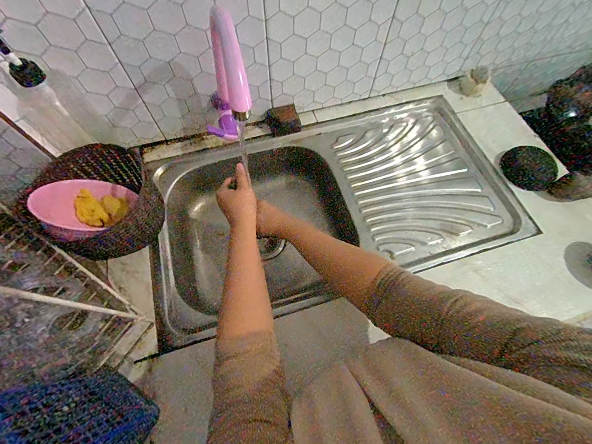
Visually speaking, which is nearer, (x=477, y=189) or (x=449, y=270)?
(x=449, y=270)

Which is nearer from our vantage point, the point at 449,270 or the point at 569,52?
the point at 449,270

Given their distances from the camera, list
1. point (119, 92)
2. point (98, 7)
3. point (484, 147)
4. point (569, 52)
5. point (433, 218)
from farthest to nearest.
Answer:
point (569, 52) → point (484, 147) → point (433, 218) → point (119, 92) → point (98, 7)

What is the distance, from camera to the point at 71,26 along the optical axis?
394 millimetres

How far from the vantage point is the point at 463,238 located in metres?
0.56

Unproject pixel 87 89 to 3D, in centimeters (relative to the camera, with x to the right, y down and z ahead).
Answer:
(-35.9, -22.8, 47.0)

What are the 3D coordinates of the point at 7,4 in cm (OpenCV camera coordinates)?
(-37.3, -28.1, 35.2)

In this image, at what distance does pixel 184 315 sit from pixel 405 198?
1.666 feet

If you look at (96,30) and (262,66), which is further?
(262,66)

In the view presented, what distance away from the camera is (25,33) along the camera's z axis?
1.253 ft

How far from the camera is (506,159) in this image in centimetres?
63.7

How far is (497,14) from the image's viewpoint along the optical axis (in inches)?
22.90

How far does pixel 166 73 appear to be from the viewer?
49.3 centimetres

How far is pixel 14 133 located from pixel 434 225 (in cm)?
73.8

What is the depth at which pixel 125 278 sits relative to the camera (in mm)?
494

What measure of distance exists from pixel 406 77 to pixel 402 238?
15.88 inches

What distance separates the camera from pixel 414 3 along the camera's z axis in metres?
0.51

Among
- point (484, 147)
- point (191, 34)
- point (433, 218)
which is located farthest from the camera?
point (484, 147)

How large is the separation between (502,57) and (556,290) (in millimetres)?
572

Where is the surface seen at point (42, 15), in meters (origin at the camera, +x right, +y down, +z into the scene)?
(-0.346, -0.283, 0.373)

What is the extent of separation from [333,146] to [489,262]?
1.312 feet

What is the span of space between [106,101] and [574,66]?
3.900ft

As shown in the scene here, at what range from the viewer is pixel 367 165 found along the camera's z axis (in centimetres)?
63.9
